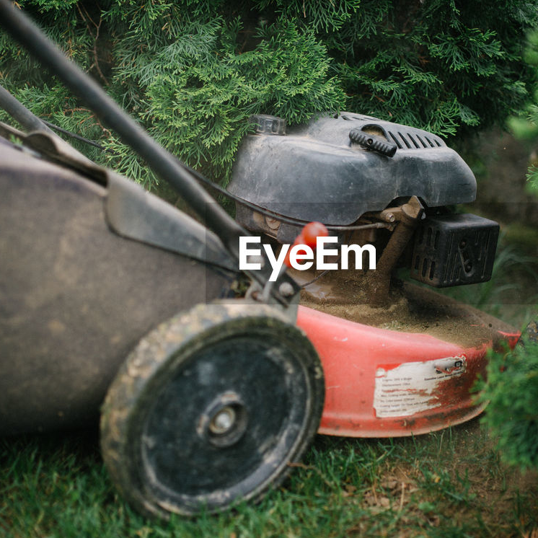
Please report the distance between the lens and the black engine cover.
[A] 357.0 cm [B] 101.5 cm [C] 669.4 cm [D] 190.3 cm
B

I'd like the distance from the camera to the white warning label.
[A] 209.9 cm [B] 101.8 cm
B

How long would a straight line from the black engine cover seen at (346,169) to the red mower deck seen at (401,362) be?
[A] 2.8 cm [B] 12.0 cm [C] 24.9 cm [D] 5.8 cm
C

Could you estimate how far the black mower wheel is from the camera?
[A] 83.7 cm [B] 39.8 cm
A

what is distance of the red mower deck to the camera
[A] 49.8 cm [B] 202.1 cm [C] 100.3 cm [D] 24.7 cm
C

